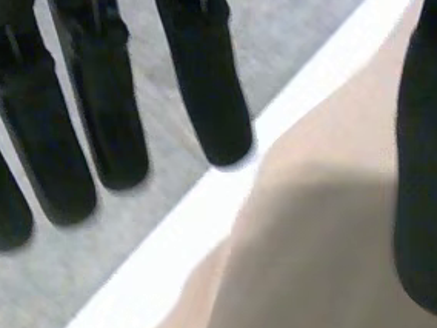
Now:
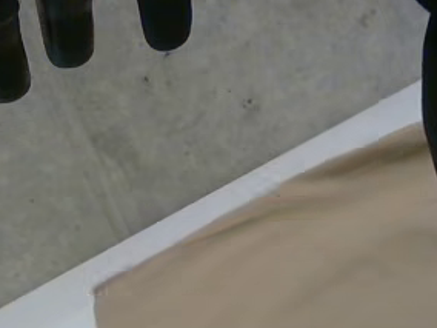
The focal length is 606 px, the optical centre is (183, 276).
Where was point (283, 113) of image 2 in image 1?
out of view
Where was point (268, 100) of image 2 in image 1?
out of view
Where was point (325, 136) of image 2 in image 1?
out of view
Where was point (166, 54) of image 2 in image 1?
out of view
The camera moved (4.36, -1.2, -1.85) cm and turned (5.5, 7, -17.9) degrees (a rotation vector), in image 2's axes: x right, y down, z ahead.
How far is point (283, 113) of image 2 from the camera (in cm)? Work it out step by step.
In image 1: out of view, so can't triangulate
Depth by eye ≈ 76.2 cm
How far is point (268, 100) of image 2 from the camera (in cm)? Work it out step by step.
In image 1: out of view, so can't triangulate
Depth by eye ≈ 75.2 cm
